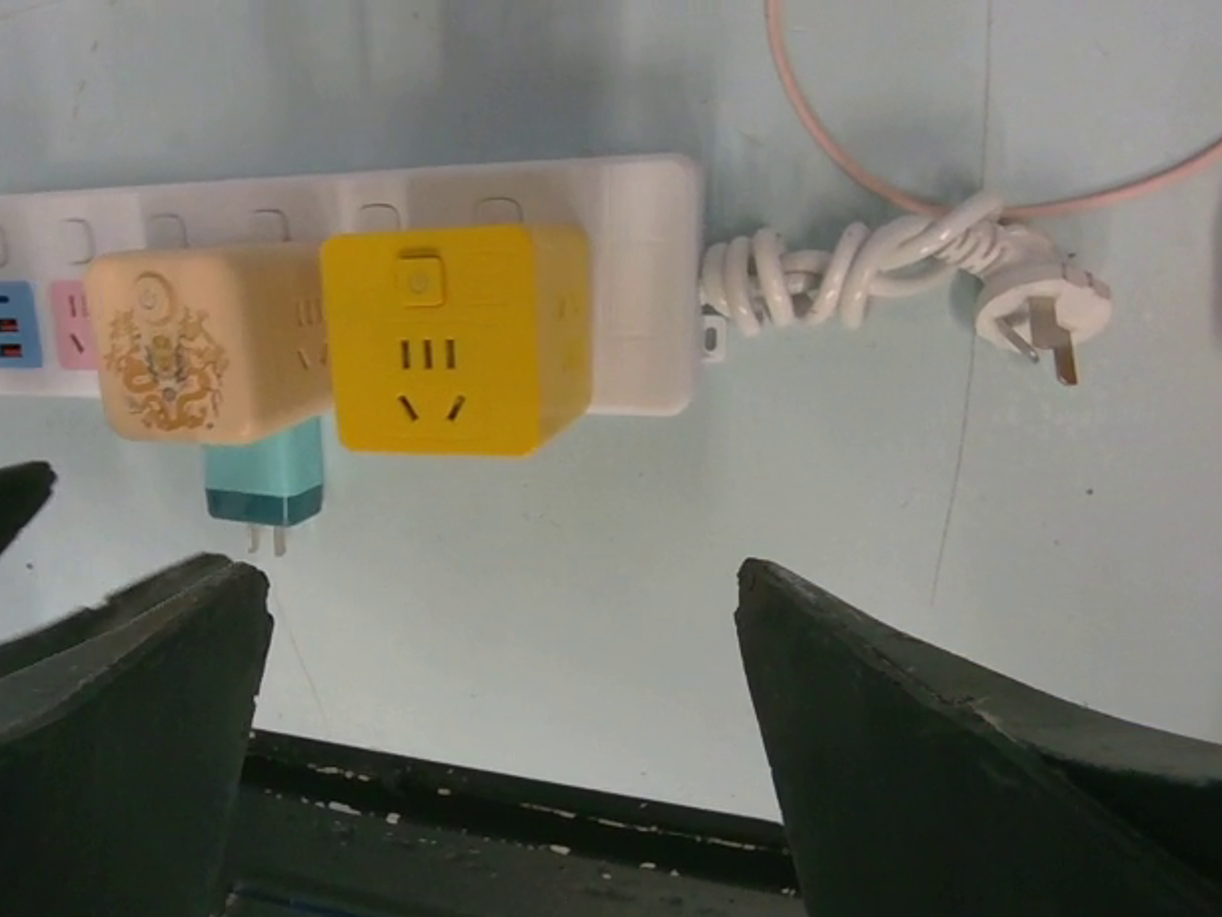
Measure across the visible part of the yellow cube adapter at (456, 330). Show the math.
Physical size ≈ 5.7 cm
Edge pixels: (456, 228), (456, 452)
Size in pixels = 452 - 228 = 224 px
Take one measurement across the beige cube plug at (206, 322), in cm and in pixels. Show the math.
Physical size ≈ 5.6 cm
Edge pixels: (200, 250), (217, 445)
Size in pixels = √((217 - 200)² + (445 - 250)²) = 196 px
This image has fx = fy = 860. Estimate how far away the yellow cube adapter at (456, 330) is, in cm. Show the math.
Depth = focal length · physical size / size in pixels = 860 · 5.7 / 224 = 21.9 cm
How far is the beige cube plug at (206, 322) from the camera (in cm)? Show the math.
Depth = focal length · physical size / size in pixels = 860 · 5.6 / 196 = 24.6 cm
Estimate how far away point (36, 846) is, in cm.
7.6
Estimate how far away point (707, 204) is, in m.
0.28
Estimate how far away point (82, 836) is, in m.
0.08
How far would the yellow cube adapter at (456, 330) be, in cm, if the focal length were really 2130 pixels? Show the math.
Depth = focal length · physical size / size in pixels = 2130 · 5.7 / 224 = 54.2 cm
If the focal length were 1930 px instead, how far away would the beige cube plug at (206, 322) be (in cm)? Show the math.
Depth = focal length · physical size / size in pixels = 1930 · 5.6 / 196 = 55.1 cm
